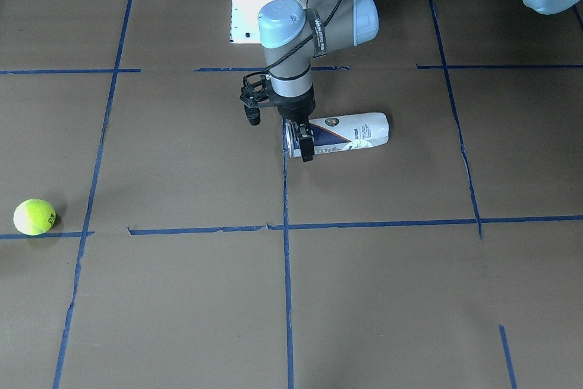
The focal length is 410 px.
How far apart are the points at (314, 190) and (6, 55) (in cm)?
80.0
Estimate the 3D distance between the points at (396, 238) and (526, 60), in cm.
59.4
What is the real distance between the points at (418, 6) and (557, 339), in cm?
84.8
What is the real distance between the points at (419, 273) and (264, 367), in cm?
34.2
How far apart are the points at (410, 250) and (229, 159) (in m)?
0.424
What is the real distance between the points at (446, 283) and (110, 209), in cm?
68.9
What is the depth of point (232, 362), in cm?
72.8
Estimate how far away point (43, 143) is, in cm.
88.3
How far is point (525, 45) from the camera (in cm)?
106.2
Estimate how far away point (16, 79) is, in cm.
95.2
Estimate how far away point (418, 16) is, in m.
1.083
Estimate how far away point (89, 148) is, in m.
0.885
